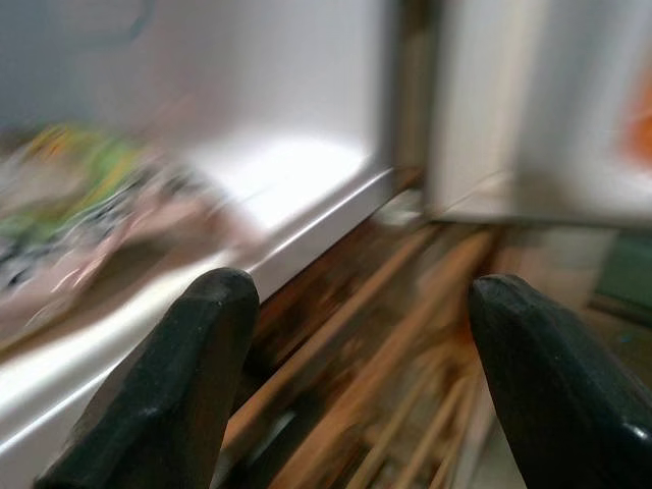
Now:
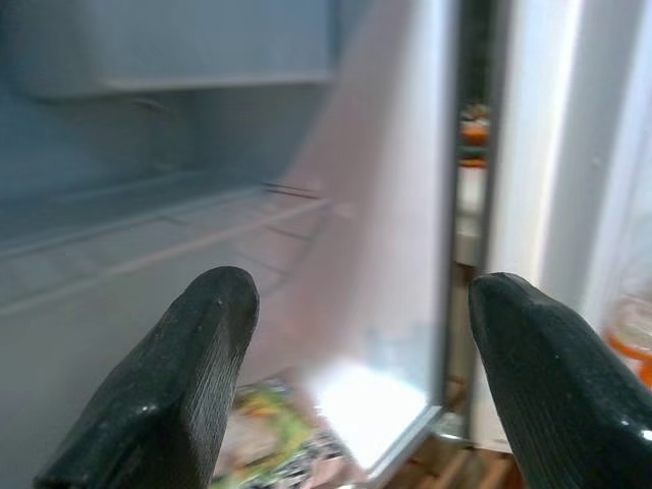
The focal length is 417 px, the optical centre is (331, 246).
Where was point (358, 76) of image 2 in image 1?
out of view
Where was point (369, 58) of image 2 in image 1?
out of view
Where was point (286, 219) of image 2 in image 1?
out of view
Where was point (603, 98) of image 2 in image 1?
out of view
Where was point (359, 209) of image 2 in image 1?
out of view
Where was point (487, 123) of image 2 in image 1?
out of view
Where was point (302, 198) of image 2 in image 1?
out of view
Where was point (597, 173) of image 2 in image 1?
out of view
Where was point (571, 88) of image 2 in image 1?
out of view
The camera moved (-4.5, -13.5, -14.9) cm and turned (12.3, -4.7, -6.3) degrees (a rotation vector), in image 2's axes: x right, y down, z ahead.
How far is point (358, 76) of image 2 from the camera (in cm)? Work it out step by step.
In image 1: out of view, so can't triangulate
Depth ≈ 32.0 cm
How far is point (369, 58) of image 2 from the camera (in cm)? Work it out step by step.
In image 1: out of view, so can't triangulate
Depth ≈ 30.9 cm
